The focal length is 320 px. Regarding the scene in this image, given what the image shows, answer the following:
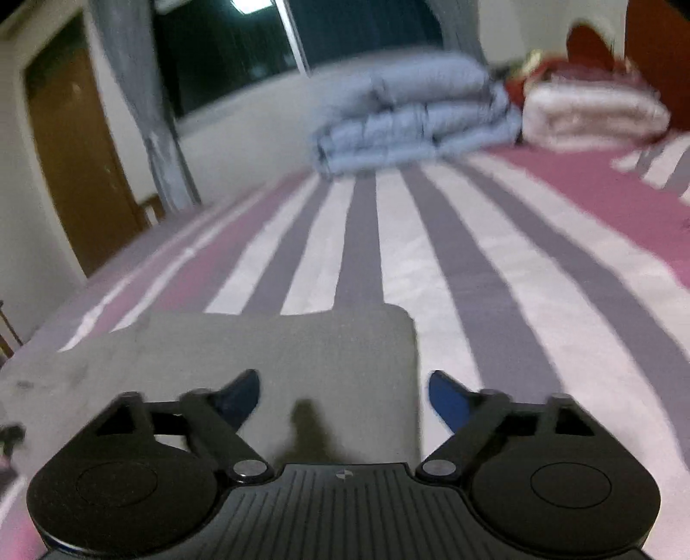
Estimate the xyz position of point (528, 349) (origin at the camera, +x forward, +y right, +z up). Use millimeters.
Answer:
(184, 122, -34)

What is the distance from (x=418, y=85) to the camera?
618 mm

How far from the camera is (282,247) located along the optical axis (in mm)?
471

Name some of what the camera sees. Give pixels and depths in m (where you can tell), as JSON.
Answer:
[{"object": "grey pants", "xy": [301, 349], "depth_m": 0.249}, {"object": "sheet", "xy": [495, 301], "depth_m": 0.236}, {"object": "pale quilt", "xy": [591, 112]}]

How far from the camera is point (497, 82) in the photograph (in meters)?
0.60

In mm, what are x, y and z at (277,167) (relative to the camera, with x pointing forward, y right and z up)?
(1593, -356, 702)

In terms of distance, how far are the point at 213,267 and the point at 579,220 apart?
1.762 feet

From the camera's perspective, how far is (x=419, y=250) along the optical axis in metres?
0.34

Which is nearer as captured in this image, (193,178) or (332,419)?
(332,419)

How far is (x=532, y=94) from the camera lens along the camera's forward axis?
1.829ft

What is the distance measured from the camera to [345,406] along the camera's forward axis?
0.19m

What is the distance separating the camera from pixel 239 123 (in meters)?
1.48

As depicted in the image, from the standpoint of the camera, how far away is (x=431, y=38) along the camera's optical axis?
4.046 ft

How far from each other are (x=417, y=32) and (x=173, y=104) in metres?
1.43

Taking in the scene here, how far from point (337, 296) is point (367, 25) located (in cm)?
170.0

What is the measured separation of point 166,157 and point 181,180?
0.544 ft

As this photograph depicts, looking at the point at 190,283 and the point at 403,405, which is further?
the point at 190,283
